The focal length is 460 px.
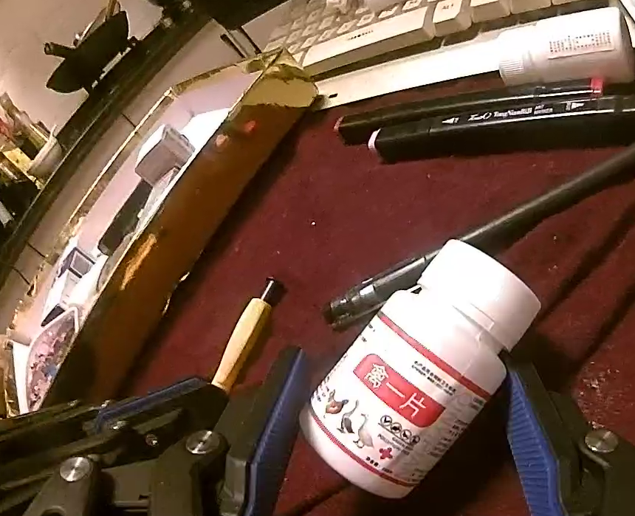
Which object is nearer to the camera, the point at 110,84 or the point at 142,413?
the point at 142,413

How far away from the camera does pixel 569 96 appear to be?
0.146 m

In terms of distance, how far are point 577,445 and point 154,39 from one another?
4.671 ft

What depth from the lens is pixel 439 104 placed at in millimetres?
194

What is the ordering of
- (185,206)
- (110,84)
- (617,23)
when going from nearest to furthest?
(617,23) < (185,206) < (110,84)

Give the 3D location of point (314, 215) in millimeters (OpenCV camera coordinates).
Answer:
(-2, -21, 226)

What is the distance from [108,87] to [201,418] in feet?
4.170

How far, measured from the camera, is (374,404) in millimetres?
95

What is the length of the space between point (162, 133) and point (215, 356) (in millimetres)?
179

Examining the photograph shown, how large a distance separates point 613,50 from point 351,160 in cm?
14.0

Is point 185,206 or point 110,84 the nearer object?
point 185,206

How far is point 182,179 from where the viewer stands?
0.816 ft

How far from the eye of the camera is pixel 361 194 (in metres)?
0.211

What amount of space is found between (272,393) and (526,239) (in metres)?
0.095

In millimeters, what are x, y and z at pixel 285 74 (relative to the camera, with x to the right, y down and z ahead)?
(-24, -116, 276)

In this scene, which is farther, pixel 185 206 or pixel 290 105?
pixel 290 105

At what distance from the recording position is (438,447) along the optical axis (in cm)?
9.5

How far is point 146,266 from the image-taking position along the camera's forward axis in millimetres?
246

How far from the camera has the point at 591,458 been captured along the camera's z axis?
6.6cm

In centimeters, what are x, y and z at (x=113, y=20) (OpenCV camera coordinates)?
(-60.2, -63.9, 105.8)

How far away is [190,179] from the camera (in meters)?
0.253

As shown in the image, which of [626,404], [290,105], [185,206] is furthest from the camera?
[290,105]

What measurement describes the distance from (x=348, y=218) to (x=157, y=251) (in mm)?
115
